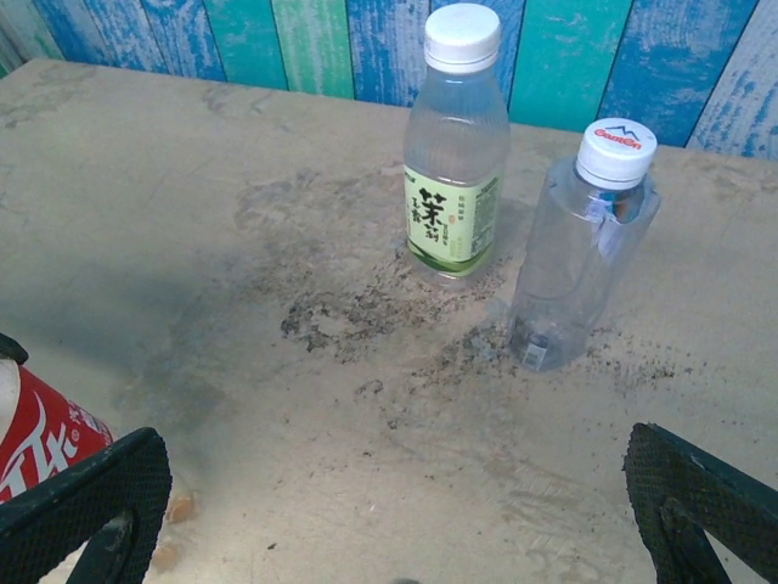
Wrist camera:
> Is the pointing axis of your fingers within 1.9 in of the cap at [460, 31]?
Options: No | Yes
No
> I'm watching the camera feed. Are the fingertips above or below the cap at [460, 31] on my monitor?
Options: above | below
below
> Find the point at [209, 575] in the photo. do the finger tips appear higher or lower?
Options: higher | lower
higher
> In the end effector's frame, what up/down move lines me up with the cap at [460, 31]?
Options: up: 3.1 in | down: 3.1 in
up: 3.1 in
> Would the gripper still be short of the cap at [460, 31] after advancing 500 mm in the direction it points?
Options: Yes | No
No
